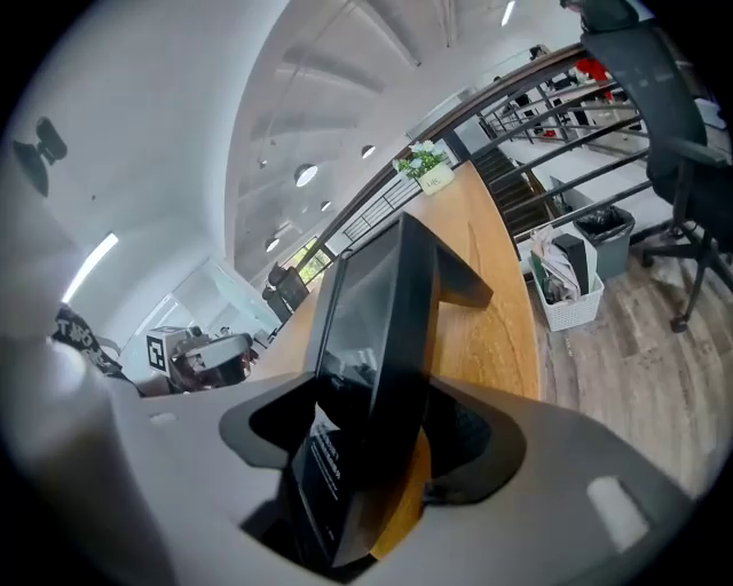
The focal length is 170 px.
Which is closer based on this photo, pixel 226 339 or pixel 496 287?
pixel 496 287

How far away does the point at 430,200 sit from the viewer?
0.53 m

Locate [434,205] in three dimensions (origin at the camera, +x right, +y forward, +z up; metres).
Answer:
(0.189, 0.455, 0.254)

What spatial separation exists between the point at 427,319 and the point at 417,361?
2.3cm

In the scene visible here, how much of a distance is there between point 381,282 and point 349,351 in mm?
45

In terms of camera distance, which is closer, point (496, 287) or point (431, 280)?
point (431, 280)

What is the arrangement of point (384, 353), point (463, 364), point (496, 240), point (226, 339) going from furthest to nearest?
point (226, 339)
point (496, 240)
point (463, 364)
point (384, 353)

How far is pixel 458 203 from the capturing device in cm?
33.5

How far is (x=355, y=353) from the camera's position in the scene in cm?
9.6

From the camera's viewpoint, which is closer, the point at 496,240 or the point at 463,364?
the point at 463,364

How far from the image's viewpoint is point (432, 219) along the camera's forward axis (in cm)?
38.5

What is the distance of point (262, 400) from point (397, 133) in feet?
19.74

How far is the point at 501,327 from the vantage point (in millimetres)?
106

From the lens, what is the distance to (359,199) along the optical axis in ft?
3.39

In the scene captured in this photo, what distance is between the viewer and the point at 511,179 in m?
0.64

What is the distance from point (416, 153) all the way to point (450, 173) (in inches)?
5.26

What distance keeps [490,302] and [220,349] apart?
0.33 m

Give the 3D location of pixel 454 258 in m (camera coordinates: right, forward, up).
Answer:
(0.058, 0.111, 0.024)

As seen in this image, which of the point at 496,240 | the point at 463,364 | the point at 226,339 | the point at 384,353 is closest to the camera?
the point at 384,353

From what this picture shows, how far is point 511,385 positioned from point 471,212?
0.28m

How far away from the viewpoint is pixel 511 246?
0.15m

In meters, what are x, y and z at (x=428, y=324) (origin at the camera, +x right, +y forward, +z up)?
(0.033, 0.094, -0.018)

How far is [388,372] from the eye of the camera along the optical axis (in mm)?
81
